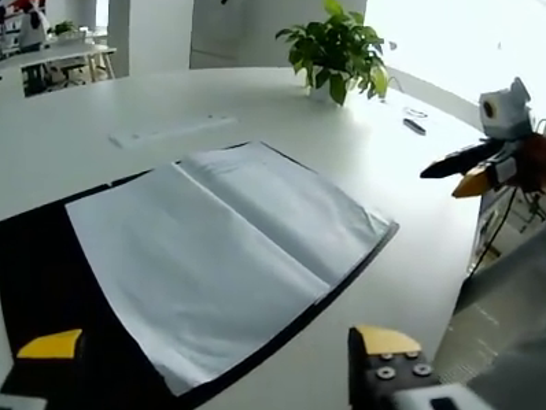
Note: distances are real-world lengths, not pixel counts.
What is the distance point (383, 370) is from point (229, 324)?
18.3 centimetres

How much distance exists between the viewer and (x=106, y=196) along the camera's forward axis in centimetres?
34.4

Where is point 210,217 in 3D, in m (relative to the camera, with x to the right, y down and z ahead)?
(-0.075, 0.015, 0.343)

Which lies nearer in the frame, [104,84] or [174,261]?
[174,261]

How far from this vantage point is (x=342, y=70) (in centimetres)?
83.6

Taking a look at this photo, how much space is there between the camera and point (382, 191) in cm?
50.2

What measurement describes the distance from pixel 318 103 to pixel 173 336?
0.897 metres

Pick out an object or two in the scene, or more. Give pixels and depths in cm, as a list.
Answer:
- folder (50,272): 22.9 cm

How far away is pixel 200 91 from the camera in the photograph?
0.842 metres

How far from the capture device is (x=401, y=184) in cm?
54.4

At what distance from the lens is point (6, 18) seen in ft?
7.569

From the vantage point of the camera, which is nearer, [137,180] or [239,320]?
[239,320]

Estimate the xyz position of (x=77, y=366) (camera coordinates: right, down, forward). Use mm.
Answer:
(-58, 52, 64)

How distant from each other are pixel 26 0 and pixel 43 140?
7.667m

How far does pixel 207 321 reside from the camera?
0.772 ft

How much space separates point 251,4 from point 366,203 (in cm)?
316.4

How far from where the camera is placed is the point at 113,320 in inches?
8.38

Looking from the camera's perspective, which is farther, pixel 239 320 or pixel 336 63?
pixel 336 63
